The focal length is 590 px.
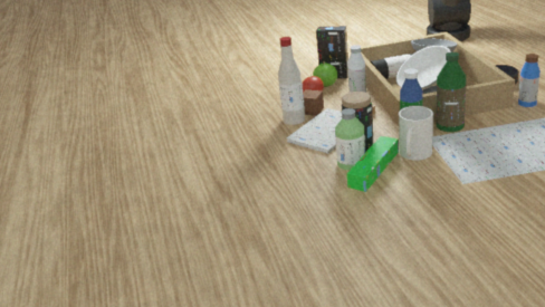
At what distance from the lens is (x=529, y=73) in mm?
1457

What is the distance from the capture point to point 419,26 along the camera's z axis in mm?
2111

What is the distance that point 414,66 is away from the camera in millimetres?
1598

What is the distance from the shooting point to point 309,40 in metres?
2.113

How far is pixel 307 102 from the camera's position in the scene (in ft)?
5.193

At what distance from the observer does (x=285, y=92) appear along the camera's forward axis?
59.88 inches

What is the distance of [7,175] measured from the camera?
150.1 cm

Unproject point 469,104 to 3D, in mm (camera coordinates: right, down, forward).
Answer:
(495, -124, 1486)

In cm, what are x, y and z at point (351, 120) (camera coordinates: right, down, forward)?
(17.3, -7.4, 129.7)

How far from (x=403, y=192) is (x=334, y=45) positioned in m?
0.646

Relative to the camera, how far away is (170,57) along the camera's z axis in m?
2.131

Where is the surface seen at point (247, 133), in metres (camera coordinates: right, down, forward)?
(-0.066, -0.054, 1.552)

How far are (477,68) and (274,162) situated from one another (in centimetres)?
65.7

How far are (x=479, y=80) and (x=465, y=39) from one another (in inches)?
13.99

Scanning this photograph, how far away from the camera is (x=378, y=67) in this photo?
1700 mm
